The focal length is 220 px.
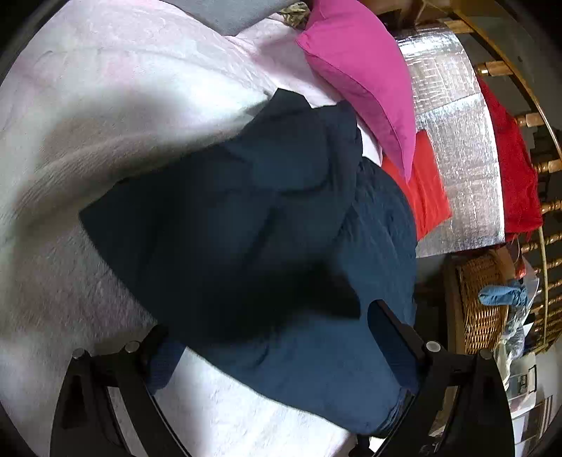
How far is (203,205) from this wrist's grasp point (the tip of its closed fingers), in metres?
0.072

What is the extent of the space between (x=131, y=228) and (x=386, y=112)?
0.384 metres

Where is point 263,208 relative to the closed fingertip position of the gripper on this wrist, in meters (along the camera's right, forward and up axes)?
(-0.009, -0.015, 0.052)

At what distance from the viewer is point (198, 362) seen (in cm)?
10.8

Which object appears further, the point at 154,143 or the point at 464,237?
the point at 464,237

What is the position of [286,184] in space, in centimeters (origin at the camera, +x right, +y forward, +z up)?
(0.4, 12.8, 3.5)

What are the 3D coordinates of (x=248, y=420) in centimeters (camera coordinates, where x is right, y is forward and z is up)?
(-2.5, 12.2, -13.7)

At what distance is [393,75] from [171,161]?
378mm

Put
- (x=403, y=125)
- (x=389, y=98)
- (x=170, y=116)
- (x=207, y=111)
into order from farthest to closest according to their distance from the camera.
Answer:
(x=403, y=125) → (x=389, y=98) → (x=207, y=111) → (x=170, y=116)

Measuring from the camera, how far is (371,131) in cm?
39.7

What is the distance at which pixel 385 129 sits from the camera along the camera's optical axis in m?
0.332

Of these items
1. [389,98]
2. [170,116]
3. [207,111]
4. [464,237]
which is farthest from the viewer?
[464,237]

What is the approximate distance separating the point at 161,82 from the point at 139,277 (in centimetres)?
14.6

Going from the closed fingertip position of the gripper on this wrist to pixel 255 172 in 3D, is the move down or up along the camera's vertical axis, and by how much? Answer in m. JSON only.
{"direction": "up", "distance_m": 0.073}

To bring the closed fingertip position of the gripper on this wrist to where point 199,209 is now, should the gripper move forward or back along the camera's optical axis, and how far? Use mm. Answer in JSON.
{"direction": "back", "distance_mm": 37}

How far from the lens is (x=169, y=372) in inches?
2.90

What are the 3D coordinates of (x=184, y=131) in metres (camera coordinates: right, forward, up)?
(-0.064, 0.121, 0.073)

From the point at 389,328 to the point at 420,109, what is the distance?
916mm

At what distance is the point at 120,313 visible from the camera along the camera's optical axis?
8.0 cm

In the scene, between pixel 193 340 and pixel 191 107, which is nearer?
pixel 193 340

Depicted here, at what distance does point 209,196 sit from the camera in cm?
9.8

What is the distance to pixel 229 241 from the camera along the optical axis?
0.326 feet

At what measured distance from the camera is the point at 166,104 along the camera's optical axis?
115mm

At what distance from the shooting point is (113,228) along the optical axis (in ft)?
0.244

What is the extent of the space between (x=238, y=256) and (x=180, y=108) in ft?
0.389
